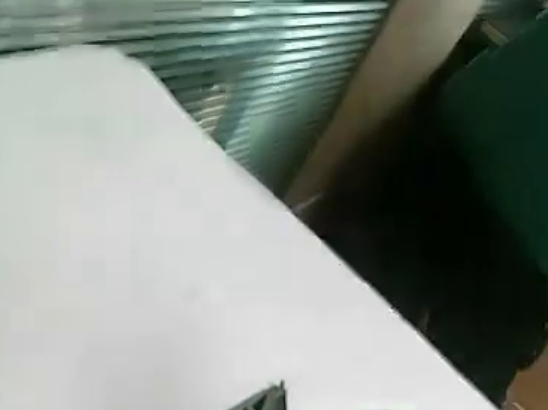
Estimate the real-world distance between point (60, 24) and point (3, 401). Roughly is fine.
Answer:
408 mm
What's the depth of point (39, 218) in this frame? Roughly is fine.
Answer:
496 mm
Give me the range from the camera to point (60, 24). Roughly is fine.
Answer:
679 mm
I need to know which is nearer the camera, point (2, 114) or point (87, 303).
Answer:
Point (87, 303)
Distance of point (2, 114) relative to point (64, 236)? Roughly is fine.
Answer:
127 mm
